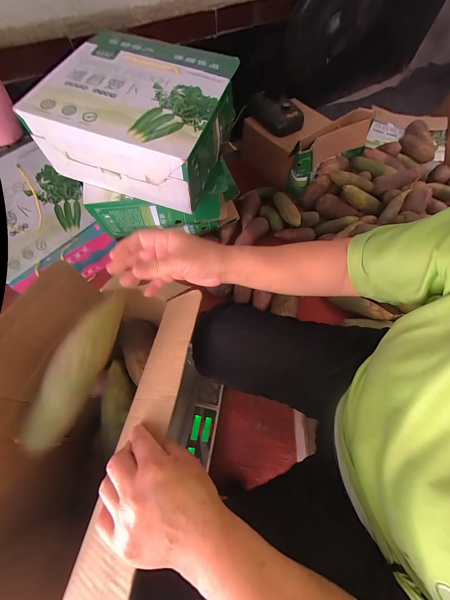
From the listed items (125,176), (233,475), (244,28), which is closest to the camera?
(125,176)

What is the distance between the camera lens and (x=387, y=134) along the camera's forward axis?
3.613 ft

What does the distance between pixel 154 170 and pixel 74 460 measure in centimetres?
57.9

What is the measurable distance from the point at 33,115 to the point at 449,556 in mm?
780

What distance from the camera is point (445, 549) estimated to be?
155mm

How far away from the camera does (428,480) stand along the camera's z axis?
6.96 inches

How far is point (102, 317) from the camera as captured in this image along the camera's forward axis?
272 millimetres

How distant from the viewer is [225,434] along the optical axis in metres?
0.613

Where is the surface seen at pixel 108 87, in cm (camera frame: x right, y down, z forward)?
(-23.8, -43.4, 45.6)

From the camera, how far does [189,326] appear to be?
0.986 ft

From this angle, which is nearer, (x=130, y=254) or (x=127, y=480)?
(x=127, y=480)

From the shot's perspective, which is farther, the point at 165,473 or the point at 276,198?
the point at 276,198

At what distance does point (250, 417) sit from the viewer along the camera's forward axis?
64.1cm

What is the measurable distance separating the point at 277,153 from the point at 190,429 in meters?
1.126

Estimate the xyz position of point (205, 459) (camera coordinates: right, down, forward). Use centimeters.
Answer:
(-4.7, 39.0, 54.5)

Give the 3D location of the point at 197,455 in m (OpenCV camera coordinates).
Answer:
(-0.067, 0.380, 0.544)

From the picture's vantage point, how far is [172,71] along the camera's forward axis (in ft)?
1.588

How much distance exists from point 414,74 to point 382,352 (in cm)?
250.5

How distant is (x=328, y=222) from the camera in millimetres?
889

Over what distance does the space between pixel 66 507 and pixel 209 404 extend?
0.329 metres

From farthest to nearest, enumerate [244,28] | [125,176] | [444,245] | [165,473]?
[244,28], [125,176], [444,245], [165,473]

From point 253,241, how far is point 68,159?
0.637 m

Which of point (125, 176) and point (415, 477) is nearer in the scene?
point (415, 477)
